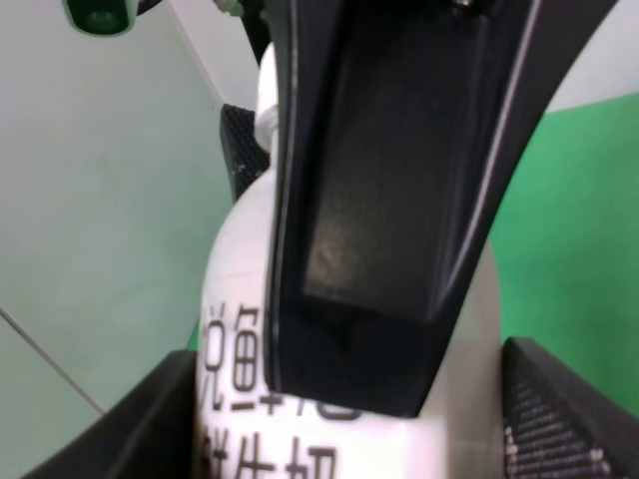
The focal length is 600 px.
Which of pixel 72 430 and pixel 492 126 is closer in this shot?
pixel 492 126

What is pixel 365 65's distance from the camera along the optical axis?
77 millimetres

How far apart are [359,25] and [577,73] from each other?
509 millimetres

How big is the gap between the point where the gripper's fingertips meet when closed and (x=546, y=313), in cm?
31.5

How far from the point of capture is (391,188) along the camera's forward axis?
3.13 inches

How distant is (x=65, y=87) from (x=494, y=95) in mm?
515

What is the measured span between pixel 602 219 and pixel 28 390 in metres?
0.44

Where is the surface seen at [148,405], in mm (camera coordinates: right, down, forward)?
(-26, 24, 91)

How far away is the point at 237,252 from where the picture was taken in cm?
9.9

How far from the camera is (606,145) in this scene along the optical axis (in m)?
0.49

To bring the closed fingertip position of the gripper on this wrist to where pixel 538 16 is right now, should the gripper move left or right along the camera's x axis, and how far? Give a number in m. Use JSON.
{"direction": "right", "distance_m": 0.022}

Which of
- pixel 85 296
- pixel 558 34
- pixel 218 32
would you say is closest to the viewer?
pixel 558 34

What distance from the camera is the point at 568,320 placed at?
394mm

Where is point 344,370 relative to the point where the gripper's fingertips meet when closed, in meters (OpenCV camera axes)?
(-0.001, -0.012, -0.038)

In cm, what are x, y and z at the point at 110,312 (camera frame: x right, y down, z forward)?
(-18.7, 6.1, 53.1)

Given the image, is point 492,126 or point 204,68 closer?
point 492,126

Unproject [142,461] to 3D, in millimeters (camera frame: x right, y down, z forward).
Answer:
(-24, 29, 81)

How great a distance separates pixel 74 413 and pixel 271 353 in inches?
18.06

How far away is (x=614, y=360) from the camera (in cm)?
36.7

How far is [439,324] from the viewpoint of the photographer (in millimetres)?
83

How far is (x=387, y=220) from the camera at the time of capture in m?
0.08

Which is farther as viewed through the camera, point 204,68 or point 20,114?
point 204,68

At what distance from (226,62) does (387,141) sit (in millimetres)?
664

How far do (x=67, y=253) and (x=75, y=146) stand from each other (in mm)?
94

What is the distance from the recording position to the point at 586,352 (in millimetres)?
376

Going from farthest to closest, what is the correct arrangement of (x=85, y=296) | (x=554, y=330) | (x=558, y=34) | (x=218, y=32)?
(x=218, y=32) > (x=85, y=296) > (x=554, y=330) > (x=558, y=34)

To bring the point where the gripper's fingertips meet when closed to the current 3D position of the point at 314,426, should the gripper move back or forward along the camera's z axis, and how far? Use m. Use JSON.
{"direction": "back", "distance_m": 0.034}
